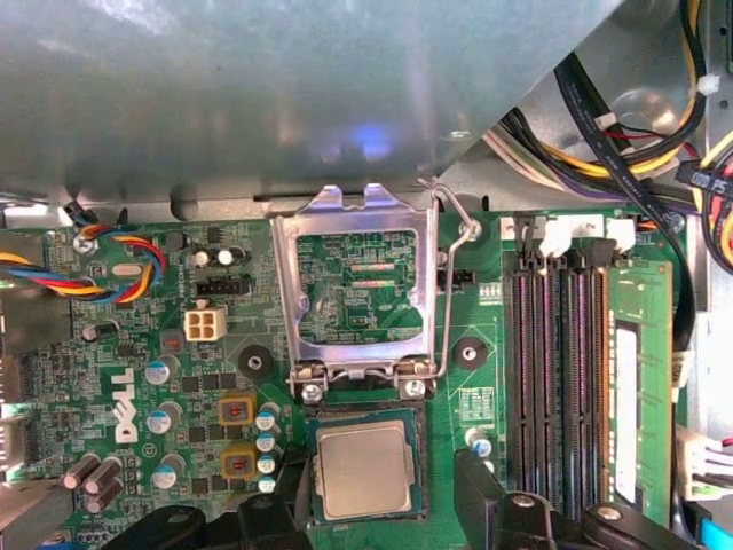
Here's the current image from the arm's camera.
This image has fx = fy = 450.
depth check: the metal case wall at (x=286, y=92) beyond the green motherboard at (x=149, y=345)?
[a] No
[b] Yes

[a]

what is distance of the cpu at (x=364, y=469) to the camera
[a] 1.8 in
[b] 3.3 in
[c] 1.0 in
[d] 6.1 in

[d]

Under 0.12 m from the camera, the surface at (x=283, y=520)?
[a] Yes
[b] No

[a]

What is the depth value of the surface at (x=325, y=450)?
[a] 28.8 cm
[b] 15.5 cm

[b]

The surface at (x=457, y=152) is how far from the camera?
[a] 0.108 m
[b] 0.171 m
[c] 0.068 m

[a]

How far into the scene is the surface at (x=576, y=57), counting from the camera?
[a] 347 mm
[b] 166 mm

[b]

